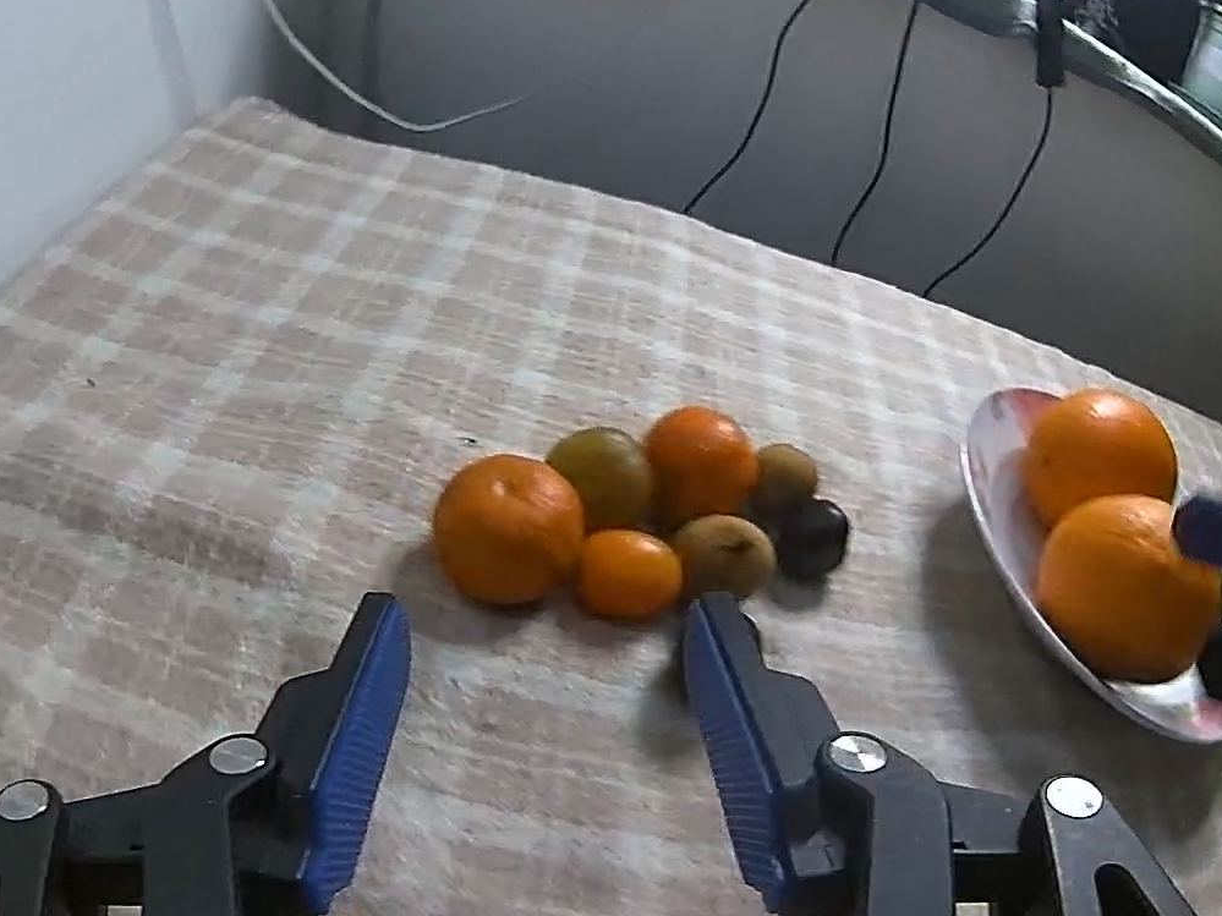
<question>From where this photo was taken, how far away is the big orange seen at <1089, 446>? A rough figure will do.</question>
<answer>~23 cm</answer>
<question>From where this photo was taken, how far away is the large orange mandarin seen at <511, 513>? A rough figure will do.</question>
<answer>~18 cm</answer>
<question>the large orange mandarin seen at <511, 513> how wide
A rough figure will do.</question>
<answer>~4 cm</answer>
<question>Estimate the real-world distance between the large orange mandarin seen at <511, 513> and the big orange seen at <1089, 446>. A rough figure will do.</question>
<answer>~22 cm</answer>
